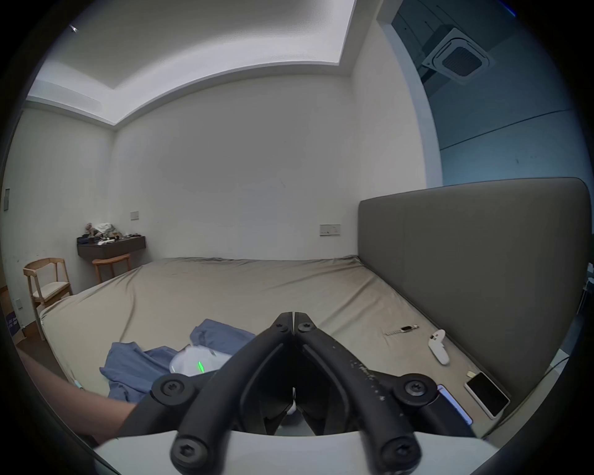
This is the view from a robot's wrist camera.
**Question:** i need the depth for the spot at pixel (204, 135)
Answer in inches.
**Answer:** 53.6 inches

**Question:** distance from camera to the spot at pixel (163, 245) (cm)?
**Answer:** 151.9 centimeters

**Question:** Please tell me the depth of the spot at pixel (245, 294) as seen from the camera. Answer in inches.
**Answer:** 34.0 inches

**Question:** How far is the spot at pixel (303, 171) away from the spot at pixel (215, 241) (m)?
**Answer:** 1.002 meters

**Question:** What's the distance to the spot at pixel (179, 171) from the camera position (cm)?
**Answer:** 141.2 centimeters

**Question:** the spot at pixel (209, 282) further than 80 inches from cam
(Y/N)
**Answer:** N

